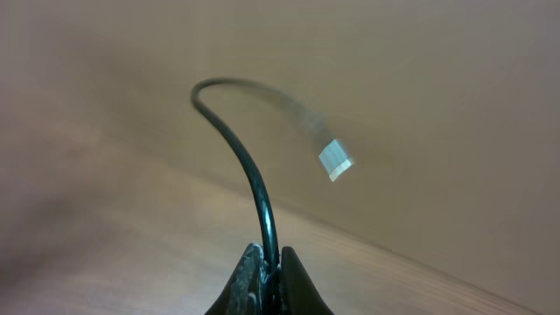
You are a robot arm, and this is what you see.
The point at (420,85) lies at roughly 32.0 cm from the camera.
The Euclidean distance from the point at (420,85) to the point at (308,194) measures 29.1 cm.
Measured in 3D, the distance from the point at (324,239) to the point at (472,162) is 29.9 cm.
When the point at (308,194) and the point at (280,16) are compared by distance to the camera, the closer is the point at (280,16).
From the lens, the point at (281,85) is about 39.1 cm away.
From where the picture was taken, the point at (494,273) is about 51.6 cm away.
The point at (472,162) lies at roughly 36.9 cm from the camera.
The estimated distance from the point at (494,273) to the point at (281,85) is 51.9 cm.
